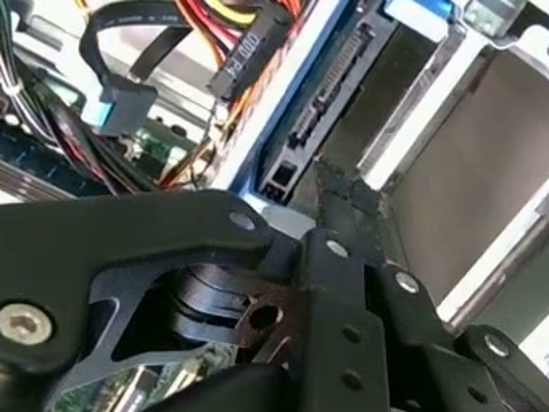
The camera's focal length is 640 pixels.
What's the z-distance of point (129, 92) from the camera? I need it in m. 0.159 meters.
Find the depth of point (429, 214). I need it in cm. 29.4 centimeters.
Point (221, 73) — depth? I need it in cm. 14.9 centimeters.
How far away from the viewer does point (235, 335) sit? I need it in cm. 11.3 centimeters.
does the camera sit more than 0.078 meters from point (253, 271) Yep.
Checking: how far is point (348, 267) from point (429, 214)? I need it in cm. 18.2 centimeters.
